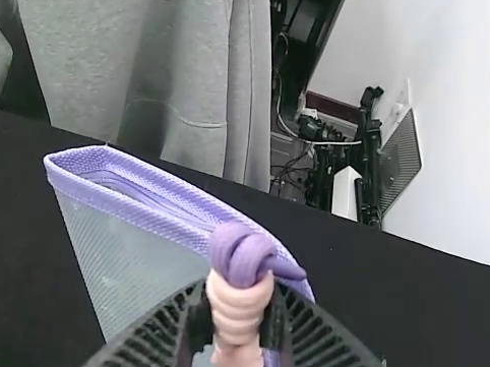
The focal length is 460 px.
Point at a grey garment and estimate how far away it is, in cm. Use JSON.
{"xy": [151, 60], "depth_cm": 68.2}
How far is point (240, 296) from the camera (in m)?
0.122
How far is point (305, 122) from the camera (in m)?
1.700
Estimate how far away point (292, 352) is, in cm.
10.6
